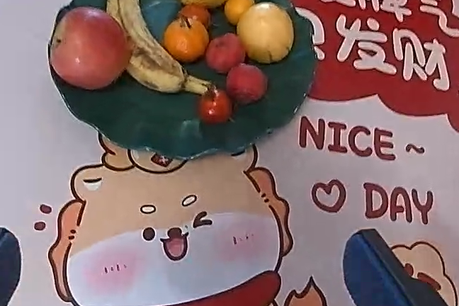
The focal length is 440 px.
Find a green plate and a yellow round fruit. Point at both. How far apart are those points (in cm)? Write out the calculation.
Green plate: pixel (137, 117), depth ~ 35.8 cm
Yellow round fruit: pixel (263, 30), depth ~ 36.7 cm
Gap in the image plane ~ 13.1 cm
Depth gap = 36.7 - 35.8 = 0.9 cm
Straight-line distance = sqrt(gap in the image plane**2 + depth gap**2) = sqrt(13.1**2 + 0.9**2) = 13.1 cm
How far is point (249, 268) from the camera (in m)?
0.303
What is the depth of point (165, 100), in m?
0.374
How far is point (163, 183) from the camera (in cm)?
33.9
